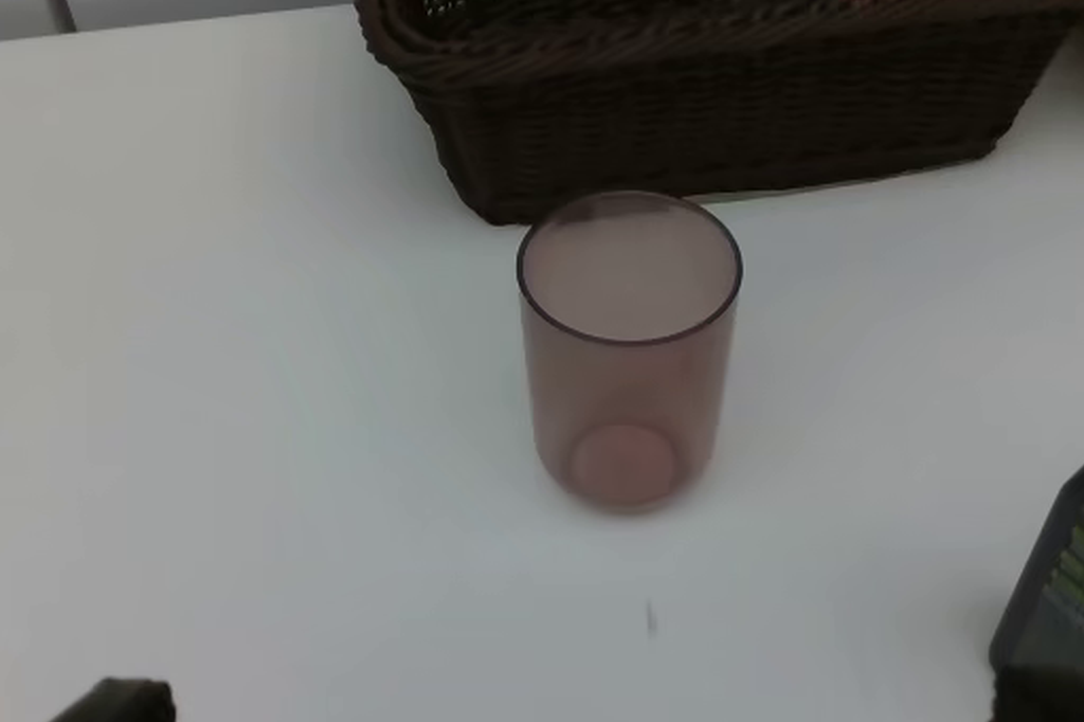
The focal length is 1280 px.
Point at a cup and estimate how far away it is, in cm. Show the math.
Location: (629, 276)
Endpoints: (629, 193), (629, 509)
Size in the image = 509 − 193 = 316 px
True size ≈ 10.9 cm
Distance from the camera = focal length × true size / size in the image = 1280 × 10.9 / 316 = 44.2 cm
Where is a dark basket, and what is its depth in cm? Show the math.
Location: (587, 37)
Endpoints: (375, 53), (1053, 53)
Size in the image = 1053 − 375 = 678 px
True size ≈ 26.7 cm
Distance from the camera = focal length × true size / size in the image = 1280 × 26.7 / 678 = 50.4 cm
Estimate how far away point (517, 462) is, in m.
0.47
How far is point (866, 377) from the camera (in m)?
0.49
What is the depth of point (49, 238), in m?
0.56
